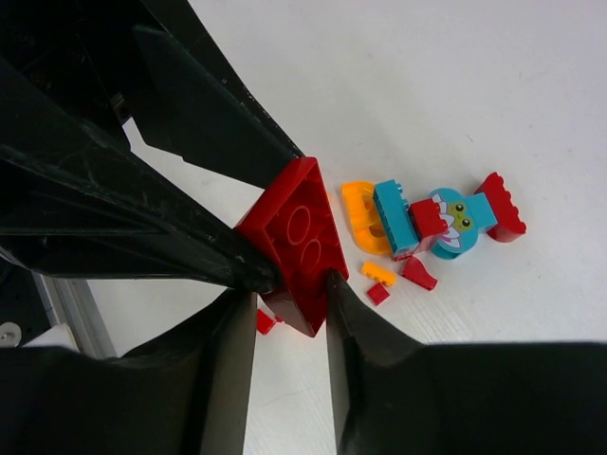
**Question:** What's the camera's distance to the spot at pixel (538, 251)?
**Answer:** 35.2 cm

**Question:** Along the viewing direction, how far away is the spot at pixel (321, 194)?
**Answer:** 12.5 cm

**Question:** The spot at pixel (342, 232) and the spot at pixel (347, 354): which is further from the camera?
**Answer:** the spot at pixel (342, 232)

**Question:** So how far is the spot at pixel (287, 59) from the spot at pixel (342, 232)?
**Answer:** 22.4 cm

